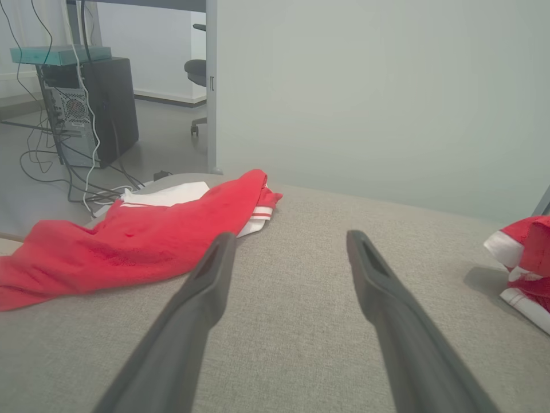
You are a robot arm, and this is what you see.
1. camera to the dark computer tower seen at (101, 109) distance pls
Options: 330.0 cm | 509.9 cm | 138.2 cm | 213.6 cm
138.2 cm
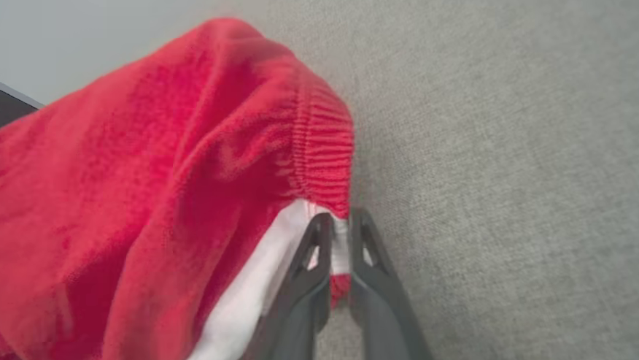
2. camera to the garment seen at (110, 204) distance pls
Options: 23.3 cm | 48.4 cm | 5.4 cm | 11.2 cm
11.2 cm
